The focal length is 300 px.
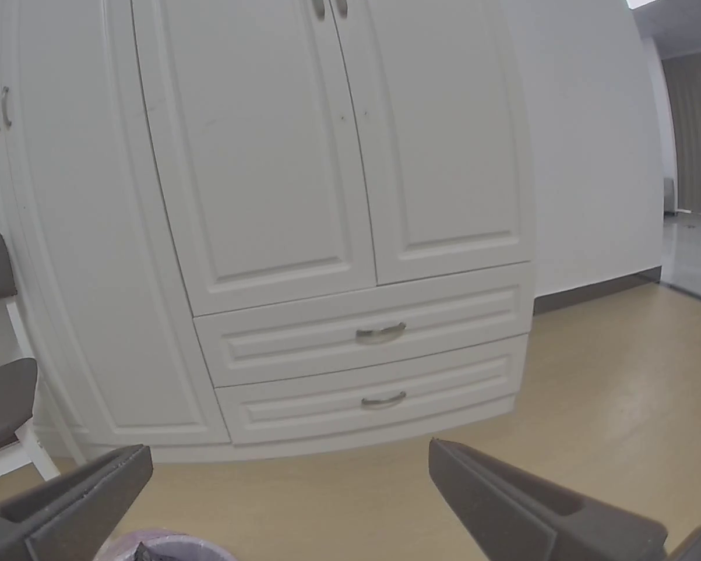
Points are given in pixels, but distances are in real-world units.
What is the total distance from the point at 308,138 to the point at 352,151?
0.088 meters

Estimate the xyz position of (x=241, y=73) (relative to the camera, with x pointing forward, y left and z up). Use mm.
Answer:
(486, 187, 399)

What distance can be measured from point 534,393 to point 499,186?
666 mm

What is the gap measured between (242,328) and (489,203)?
0.595 metres

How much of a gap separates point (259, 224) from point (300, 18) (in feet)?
1.382

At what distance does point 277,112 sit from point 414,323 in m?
0.514

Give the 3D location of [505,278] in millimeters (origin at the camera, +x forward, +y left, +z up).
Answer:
(691, -363, 7)

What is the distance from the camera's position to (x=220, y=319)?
0.595m

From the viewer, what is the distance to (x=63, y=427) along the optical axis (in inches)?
21.26

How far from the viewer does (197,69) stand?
46.5 centimetres

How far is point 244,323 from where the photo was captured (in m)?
0.606

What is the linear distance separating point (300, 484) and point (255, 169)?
2.383 feet

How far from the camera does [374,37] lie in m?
0.514

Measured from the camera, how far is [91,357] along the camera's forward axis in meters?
0.558

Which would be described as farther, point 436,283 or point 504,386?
point 504,386

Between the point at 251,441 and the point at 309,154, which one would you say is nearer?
the point at 309,154

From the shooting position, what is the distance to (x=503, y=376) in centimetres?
76.4

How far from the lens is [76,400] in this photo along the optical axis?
575mm

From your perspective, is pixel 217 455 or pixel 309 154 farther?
pixel 217 455

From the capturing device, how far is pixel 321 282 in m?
0.614

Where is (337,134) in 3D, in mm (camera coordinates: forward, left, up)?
(551, 17, 276)
